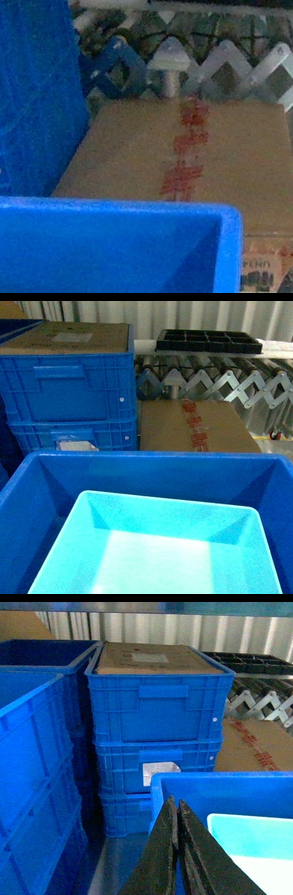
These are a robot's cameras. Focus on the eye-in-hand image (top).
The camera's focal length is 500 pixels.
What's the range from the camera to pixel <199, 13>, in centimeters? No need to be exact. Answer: 118 cm
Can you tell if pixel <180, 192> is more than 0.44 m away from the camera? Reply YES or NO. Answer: YES
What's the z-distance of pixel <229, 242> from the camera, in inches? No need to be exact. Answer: 16 in
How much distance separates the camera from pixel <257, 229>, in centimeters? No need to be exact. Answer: 70 cm
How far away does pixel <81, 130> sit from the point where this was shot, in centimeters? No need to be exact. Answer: 102 cm
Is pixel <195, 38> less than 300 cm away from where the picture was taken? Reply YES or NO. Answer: YES
